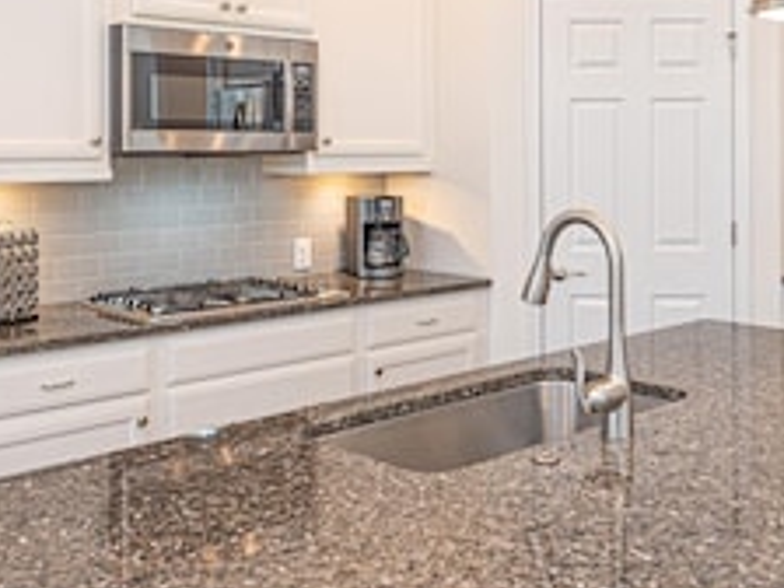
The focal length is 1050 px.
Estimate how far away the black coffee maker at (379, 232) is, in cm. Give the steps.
Opposite edges: (374, 194), (374, 281)
Real size ≈ 34.1 cm
Size in pixels = 281 - 194 = 87 px
Depth = focal length · real size / size in pixels = 1050 · 34.1 / 87 = 411.6 cm
